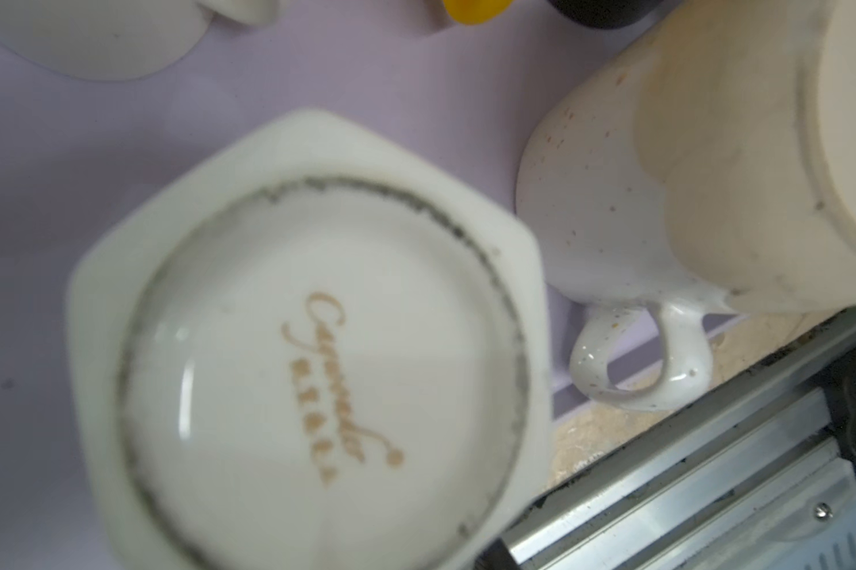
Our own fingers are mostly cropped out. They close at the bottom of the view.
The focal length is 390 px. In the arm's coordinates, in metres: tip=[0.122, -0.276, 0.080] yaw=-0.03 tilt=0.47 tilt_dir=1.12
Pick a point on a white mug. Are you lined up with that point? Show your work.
White mug: at (91, 39)
Where the gripper would land: (361, 458)
Offset right in the picture: about -0.085 m
Offset up in the picture: about 0.137 m
Picture right, in the arm's axes = (cos(yaw), sin(yaw)) = (cos(-0.03), sin(-0.03)) = (1.000, -0.030)
Picture up, in the arm's axes = (-sin(yaw), cos(yaw)) = (0.030, 1.000)
Move = offset right * picture right + offset up * picture up = -0.085 * (1.000, -0.030) + 0.137 * (0.030, 1.000) = (-0.081, 0.140) m
Goal = tip + move = (0.122, -0.276) + (-0.081, 0.140) = (0.041, -0.136) m
Distance to move = sqrt((-0.081)^2 + 0.140^2) = 0.162 m
Lined up (within 0.02 m)? 0.162 >= 0.02, so no
